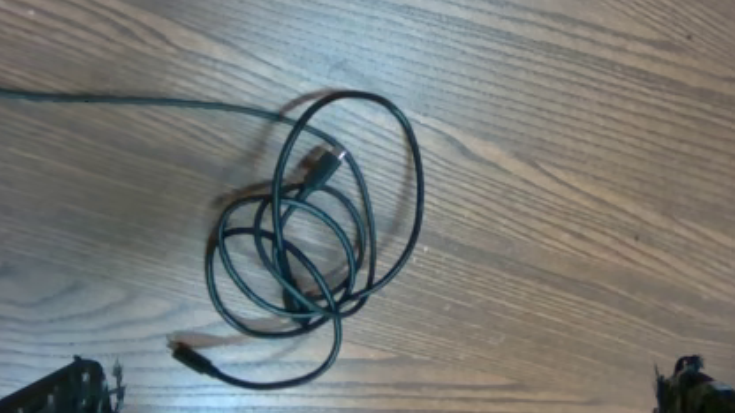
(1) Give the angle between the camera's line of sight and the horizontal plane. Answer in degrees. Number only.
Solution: 71
